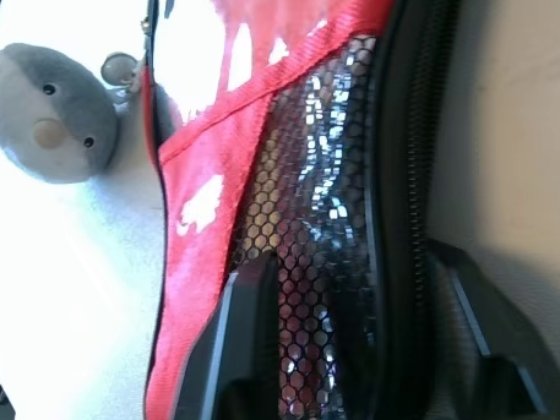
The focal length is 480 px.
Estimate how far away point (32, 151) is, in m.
0.23
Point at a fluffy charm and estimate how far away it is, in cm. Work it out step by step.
Position in the image: (44, 112)
Opposite edges: (15, 164), (77, 62)
Size in the image = √((77 - 15)² + (164 - 62)²) = 119 px
True size ≈ 5.9 cm
Distance = focal length · true size / size in the image = 480 · 5.9 / 119 = 23.8 cm
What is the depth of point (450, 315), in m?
0.10
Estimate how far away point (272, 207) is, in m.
0.14
